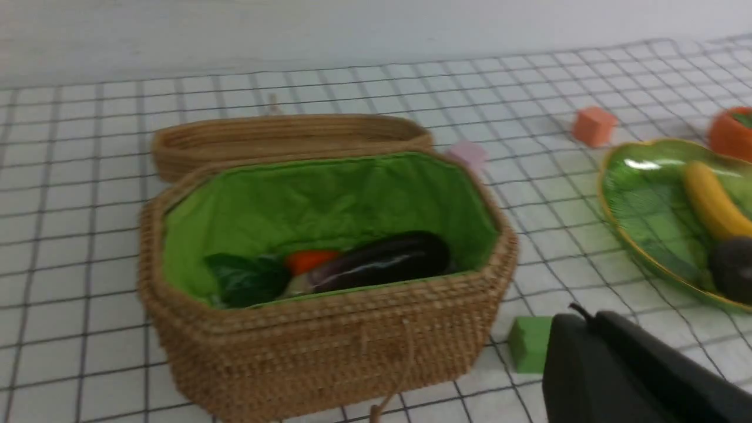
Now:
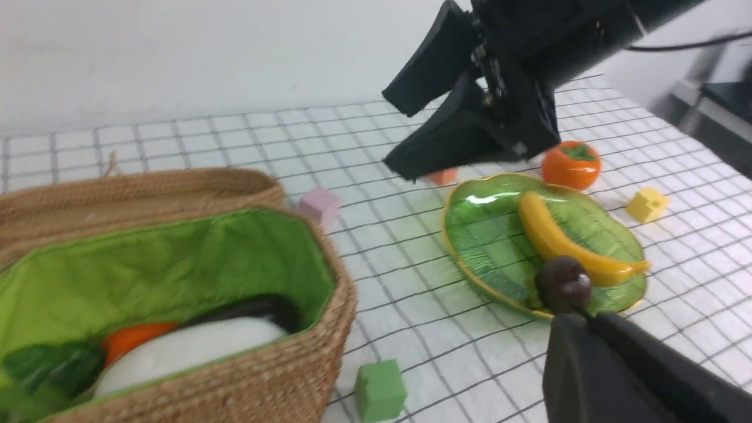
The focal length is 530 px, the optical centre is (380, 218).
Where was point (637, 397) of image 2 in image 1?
on the gripper
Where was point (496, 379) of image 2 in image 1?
hidden
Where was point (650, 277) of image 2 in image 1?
out of view
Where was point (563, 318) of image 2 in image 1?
on the gripper
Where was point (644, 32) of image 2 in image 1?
moved
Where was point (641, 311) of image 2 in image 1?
out of view
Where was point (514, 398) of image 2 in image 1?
hidden
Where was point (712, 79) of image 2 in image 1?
out of view
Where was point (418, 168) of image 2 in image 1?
moved
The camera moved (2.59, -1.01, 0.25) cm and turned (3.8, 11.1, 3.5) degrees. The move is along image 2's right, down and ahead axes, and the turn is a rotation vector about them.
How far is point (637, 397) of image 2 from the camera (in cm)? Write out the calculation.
Match in image 1: it moves with the camera, so can't triangulate
Depth by eye ~ 8.6 cm
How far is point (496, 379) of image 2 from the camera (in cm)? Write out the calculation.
Match in image 1: hidden, so can't triangulate
Depth by eye ~ 51.0 cm
